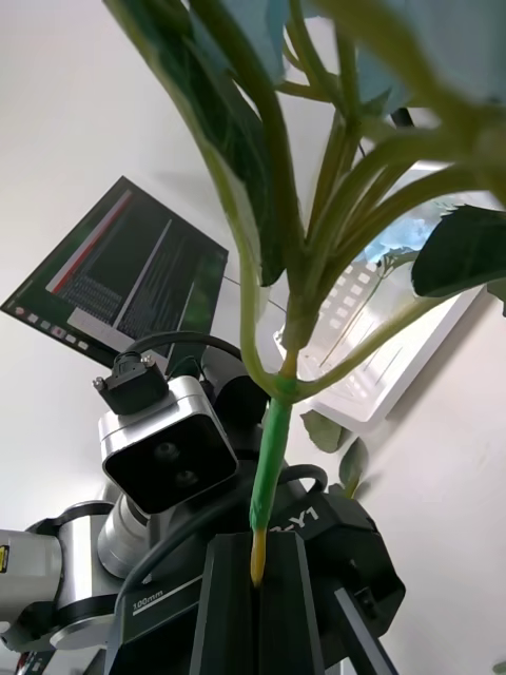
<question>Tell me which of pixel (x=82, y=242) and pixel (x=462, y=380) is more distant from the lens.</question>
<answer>pixel (x=82, y=242)</answer>
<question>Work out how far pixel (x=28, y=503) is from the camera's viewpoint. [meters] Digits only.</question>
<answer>1.23</answer>
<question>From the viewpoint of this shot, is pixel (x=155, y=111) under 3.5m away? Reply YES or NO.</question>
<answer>YES</answer>
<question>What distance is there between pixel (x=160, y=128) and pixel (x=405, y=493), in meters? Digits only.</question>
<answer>1.91</answer>
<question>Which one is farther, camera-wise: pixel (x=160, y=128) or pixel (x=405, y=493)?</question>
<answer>pixel (x=160, y=128)</answer>
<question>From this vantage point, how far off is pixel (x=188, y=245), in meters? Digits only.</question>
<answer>1.95</answer>
